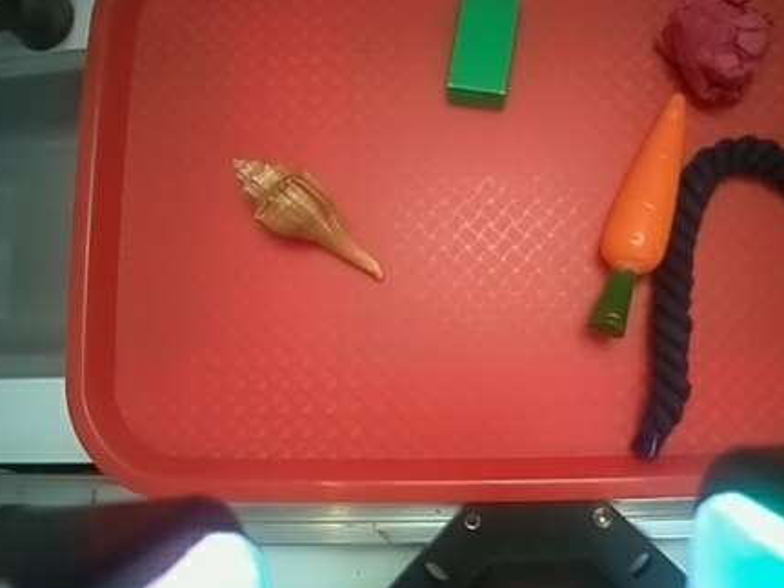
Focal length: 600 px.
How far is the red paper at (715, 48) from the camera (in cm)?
29.1
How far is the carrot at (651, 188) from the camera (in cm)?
30.1
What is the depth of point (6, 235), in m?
0.297
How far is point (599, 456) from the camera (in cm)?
28.9
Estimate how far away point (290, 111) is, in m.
0.302
